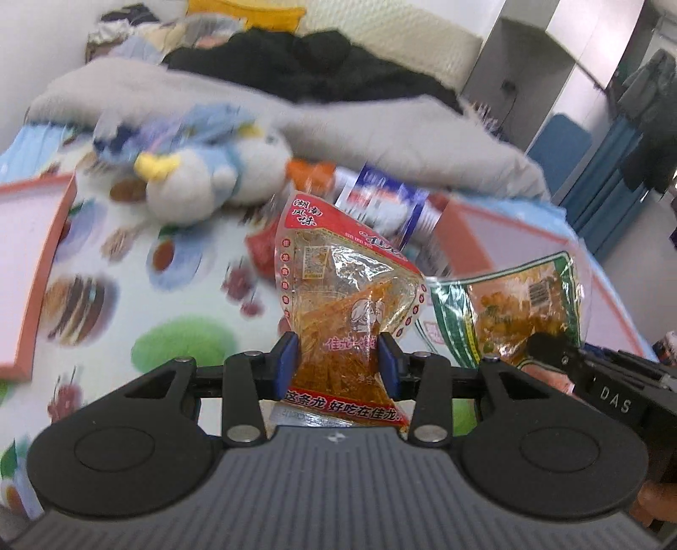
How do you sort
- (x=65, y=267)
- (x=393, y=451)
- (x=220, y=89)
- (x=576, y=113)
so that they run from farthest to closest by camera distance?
1. (x=576, y=113)
2. (x=220, y=89)
3. (x=65, y=267)
4. (x=393, y=451)

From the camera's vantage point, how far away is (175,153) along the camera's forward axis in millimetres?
340

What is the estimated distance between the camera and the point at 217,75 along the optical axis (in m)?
0.61

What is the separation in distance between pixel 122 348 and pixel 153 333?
39 mm

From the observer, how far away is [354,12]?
1390 millimetres

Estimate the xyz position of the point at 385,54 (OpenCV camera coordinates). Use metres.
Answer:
(0.288, -1.278, 1.592)

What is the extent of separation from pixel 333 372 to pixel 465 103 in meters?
1.85

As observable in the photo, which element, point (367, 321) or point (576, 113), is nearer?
point (367, 321)

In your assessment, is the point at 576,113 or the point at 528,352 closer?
the point at 528,352

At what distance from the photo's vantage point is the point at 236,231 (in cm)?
41.4

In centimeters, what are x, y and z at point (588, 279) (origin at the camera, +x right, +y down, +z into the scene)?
(18.8, 1.1, 18.2)

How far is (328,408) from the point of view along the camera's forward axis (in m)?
0.14

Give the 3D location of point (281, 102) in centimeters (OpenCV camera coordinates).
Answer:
(-11.8, -34.3, 59.7)

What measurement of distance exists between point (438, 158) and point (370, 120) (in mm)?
177

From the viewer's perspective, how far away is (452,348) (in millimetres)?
213

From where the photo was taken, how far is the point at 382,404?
141mm

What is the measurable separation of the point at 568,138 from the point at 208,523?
214.5 cm

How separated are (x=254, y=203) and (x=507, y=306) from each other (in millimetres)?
379

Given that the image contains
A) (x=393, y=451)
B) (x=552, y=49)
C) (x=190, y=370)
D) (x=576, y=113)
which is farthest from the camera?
(x=576, y=113)

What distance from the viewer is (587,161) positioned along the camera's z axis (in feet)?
6.02

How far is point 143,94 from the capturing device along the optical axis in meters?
0.48

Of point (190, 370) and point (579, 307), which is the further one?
point (579, 307)

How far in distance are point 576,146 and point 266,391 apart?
6.788 feet
